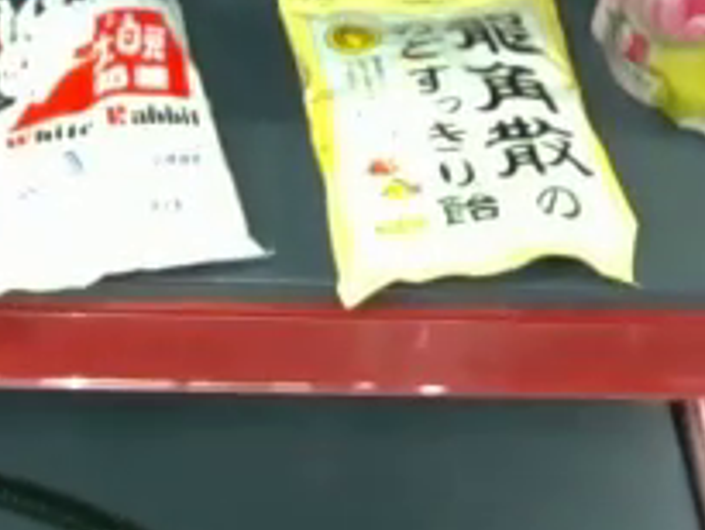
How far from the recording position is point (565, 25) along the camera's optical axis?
0.548 meters

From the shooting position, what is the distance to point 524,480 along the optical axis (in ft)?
2.587

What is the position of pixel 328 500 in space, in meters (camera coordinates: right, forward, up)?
(-0.018, 0.762, -0.153)

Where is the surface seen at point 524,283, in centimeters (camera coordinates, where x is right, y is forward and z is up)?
(6.4, 44.4, -0.7)

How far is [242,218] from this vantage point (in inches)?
17.29

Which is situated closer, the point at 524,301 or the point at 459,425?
the point at 524,301

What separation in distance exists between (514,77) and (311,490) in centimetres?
37.1

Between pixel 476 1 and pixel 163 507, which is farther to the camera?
pixel 163 507

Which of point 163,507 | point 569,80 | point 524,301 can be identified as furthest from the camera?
point 163,507

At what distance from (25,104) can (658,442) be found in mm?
539

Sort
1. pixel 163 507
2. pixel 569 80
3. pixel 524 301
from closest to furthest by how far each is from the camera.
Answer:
pixel 524 301
pixel 569 80
pixel 163 507

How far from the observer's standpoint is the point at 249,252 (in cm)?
43.5

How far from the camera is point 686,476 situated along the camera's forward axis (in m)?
0.815

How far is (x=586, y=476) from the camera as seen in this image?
797mm

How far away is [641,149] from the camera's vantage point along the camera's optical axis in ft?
1.657

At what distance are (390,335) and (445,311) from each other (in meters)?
0.023

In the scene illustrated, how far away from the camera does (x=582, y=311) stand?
1.470 ft

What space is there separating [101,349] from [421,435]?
1.314ft

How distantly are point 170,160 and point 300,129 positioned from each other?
0.248 feet

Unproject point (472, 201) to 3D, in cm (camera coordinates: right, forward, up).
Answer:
(4.6, 44.6, 2.4)

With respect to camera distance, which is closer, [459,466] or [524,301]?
[524,301]

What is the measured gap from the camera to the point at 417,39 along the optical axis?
0.498 meters

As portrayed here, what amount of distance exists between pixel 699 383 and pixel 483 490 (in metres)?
0.329
